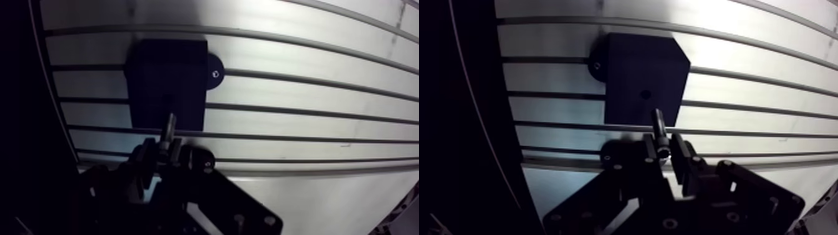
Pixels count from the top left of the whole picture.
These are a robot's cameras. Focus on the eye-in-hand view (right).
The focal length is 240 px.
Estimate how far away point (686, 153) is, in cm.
14.6
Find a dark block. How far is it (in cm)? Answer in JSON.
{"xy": [645, 78], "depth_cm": 21.2}
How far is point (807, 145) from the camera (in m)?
0.381
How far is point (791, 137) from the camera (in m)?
0.363
